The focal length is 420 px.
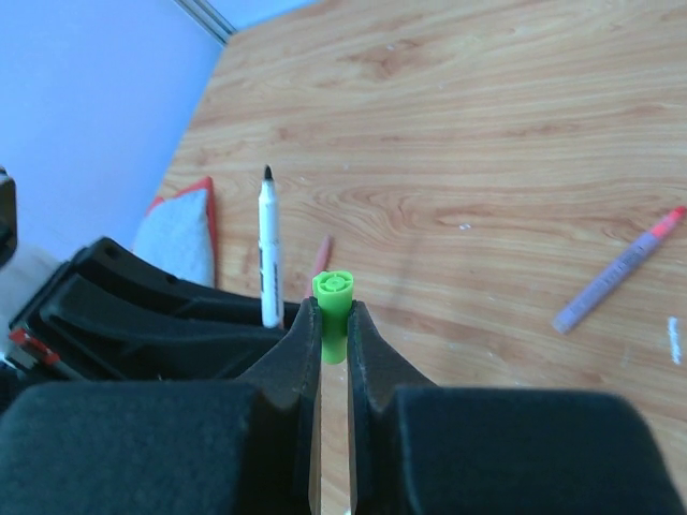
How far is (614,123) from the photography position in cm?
30.1

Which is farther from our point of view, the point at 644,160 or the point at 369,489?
the point at 644,160

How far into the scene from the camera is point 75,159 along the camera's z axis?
2.212ft

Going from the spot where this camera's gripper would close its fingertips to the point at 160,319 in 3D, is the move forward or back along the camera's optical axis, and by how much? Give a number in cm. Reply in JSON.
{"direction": "forward", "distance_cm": 4.1}

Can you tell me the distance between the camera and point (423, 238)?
36.2 centimetres

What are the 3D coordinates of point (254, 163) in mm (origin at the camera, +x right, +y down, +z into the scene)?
(-117, -125, 570)

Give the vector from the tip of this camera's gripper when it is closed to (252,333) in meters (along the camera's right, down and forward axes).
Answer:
(-0.036, 0.018, 0.051)

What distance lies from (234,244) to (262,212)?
36.5 centimetres

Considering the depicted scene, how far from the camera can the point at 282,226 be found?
48.4 cm

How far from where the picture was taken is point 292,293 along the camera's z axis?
433mm

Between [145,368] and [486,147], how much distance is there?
0.31m

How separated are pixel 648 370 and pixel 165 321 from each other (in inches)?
10.38

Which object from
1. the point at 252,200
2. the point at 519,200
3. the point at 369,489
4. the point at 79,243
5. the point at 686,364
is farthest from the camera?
the point at 79,243

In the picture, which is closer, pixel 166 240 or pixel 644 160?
pixel 644 160

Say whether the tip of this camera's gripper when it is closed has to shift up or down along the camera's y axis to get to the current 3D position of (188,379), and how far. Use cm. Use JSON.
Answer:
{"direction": "down", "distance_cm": 4.2}

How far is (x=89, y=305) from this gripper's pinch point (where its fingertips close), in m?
0.10

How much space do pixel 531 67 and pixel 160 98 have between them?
650 mm

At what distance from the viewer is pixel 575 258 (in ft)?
0.93

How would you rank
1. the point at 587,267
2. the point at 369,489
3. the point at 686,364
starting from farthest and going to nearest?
1. the point at 587,267
2. the point at 686,364
3. the point at 369,489

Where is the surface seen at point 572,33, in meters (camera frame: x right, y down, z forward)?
(0.197, -0.188, 0.351)

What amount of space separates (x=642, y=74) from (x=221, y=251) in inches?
18.16

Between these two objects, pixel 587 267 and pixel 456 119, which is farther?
pixel 456 119

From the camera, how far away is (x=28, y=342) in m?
0.16

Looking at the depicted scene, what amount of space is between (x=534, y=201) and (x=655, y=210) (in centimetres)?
7.6

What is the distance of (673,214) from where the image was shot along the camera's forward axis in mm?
252

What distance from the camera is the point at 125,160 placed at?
2.395 feet

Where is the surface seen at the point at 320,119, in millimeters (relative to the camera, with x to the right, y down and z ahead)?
(-25, -169, 520)
